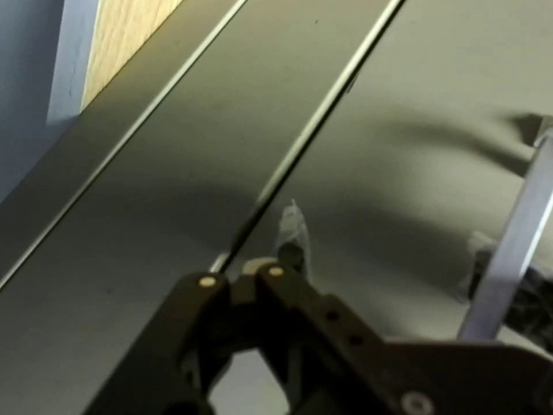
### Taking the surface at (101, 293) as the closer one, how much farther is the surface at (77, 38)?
0.042 metres behind.

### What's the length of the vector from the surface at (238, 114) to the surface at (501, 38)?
I get 0.127 metres.

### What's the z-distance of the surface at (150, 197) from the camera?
It's about 0.193 metres away.

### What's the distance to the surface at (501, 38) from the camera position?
The surface at (501, 38) sits about 0.189 metres away.

